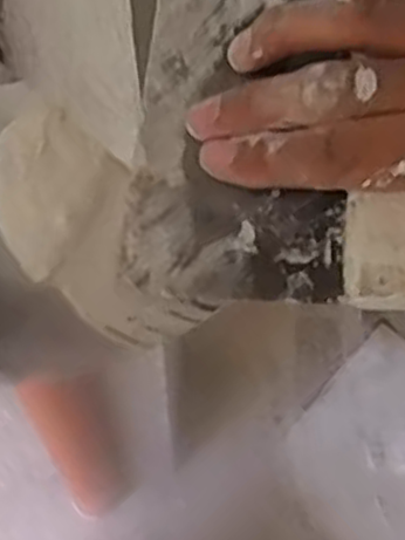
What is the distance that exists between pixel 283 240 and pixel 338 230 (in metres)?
0.019

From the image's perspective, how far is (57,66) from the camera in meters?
0.614

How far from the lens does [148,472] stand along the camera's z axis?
1.434m

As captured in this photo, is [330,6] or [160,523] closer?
[330,6]

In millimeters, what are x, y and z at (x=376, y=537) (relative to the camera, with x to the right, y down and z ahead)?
(306, 470, 1456)

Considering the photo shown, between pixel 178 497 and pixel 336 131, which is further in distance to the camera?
pixel 178 497

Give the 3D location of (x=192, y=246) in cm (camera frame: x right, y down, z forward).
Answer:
(-0.3, -0.8, 29.3)

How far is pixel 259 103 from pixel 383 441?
132.3 cm

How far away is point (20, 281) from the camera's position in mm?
290

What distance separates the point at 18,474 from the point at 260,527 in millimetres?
429

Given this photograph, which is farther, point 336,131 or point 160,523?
point 160,523

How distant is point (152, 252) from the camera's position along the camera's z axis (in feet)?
0.965

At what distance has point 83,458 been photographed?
55.63 inches

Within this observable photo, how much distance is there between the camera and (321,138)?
0.279 metres

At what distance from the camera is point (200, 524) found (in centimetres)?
142.1

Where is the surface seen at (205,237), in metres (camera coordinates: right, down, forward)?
(0.001, -0.011, 0.294)

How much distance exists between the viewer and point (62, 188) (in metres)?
0.290

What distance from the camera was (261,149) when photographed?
0.289m

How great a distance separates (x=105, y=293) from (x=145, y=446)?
118.9 centimetres

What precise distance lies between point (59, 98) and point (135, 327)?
0.379 m

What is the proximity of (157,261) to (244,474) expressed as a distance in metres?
1.239
